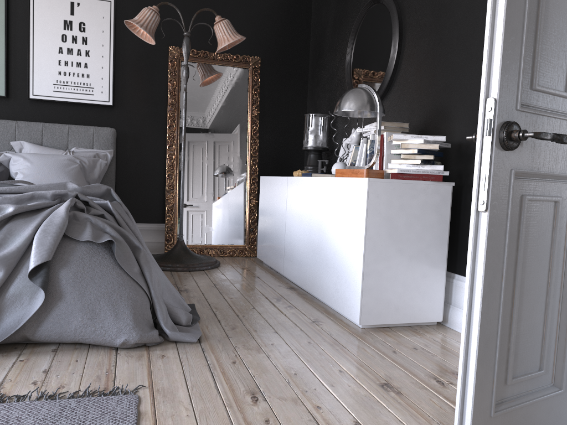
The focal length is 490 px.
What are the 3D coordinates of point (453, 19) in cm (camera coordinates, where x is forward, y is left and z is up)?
(309, -107, 128)

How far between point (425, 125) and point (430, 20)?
708 mm

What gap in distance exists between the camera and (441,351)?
2.55 meters

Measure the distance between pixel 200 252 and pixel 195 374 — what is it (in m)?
3.18

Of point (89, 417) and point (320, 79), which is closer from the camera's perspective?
point (89, 417)

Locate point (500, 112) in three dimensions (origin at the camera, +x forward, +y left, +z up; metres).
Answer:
(1.28, -0.57, 0.29)

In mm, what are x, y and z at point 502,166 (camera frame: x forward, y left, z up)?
(1306, -583, 148)

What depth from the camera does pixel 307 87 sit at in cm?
563

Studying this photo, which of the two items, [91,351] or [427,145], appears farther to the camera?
[427,145]

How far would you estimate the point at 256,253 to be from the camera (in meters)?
5.38

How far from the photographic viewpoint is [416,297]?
2.90 meters

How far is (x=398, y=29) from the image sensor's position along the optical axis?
3.66m

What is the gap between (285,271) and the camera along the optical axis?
4.14 metres

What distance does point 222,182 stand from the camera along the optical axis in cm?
530

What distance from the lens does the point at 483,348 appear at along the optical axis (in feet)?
4.39

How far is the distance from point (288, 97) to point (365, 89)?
2.66 m

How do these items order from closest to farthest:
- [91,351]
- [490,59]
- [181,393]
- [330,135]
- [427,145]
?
[490,59]
[181,393]
[91,351]
[427,145]
[330,135]

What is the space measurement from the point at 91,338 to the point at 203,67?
3.64 meters

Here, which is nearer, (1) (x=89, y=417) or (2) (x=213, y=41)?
(1) (x=89, y=417)

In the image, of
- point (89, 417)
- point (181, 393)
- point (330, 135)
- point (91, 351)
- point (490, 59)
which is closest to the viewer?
point (490, 59)

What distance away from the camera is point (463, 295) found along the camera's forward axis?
2912 mm

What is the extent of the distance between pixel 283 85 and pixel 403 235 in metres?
3.23

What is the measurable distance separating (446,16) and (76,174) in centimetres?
324
